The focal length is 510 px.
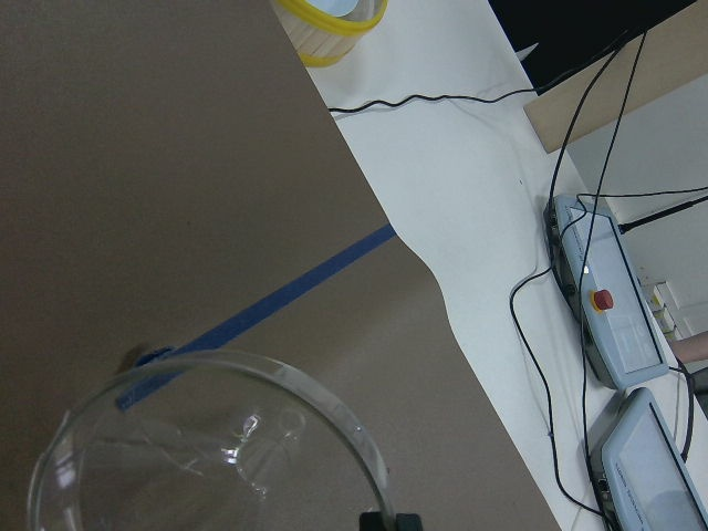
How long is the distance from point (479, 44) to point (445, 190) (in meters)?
0.345

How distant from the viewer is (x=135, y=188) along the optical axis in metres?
0.255

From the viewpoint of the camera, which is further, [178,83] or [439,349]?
[439,349]

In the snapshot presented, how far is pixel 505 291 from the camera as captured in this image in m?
0.649

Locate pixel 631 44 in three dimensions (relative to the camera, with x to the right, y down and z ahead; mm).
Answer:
(397, -321, 735)

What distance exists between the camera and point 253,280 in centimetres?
28.3

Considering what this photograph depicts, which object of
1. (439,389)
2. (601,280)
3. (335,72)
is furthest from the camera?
(601,280)

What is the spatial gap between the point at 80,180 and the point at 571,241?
0.673 meters

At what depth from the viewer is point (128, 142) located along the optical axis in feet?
0.855

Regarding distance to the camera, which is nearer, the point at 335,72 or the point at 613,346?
the point at 335,72

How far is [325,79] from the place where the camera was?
0.544 metres

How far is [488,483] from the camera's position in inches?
14.00

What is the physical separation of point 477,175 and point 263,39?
41.3 cm

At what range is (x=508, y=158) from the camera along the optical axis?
2.530 feet

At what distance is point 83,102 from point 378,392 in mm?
226

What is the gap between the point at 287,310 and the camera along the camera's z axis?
11.46 inches

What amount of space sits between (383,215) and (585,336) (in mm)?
490

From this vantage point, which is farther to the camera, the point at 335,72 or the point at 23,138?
the point at 335,72

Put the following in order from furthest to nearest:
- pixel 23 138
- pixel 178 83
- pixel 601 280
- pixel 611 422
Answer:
pixel 601 280
pixel 611 422
pixel 178 83
pixel 23 138

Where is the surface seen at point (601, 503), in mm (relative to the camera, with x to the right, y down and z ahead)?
(304, 290, 632)

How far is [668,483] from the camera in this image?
717 millimetres

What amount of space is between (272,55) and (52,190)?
18.2 cm

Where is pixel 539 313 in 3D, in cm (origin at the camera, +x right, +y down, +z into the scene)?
(24.7, 6.0, 68.8)
